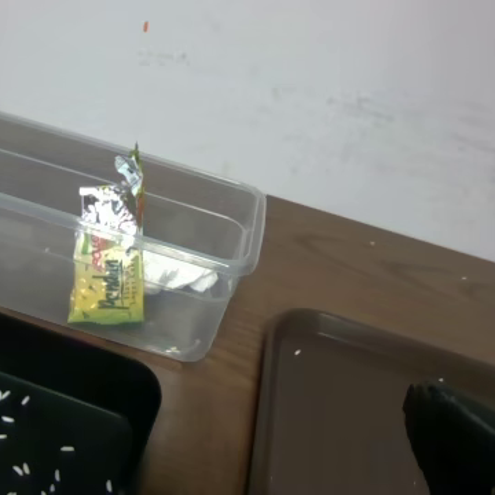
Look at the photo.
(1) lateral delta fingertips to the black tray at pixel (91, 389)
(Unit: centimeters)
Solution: left by 6 centimeters
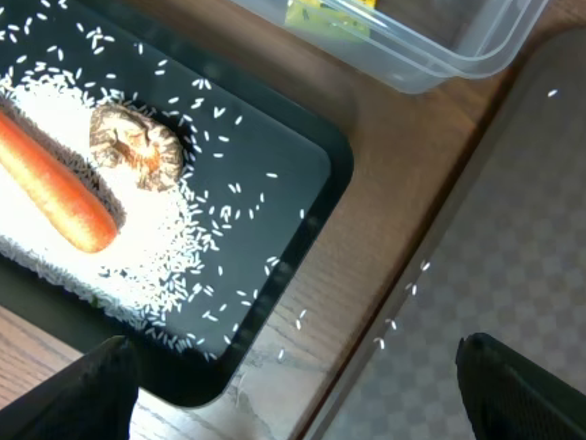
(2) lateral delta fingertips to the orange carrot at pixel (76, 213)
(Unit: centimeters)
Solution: left by 13 centimeters
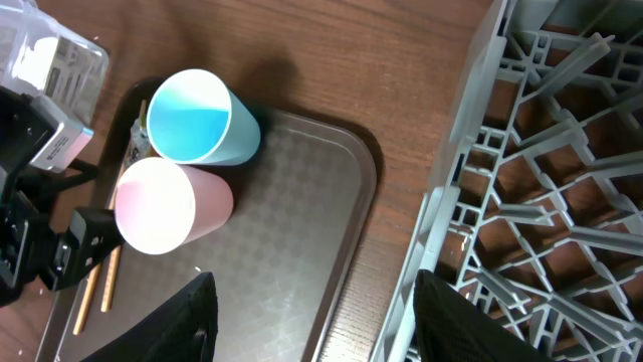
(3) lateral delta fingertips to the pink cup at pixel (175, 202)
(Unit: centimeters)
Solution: left by 12 centimeters
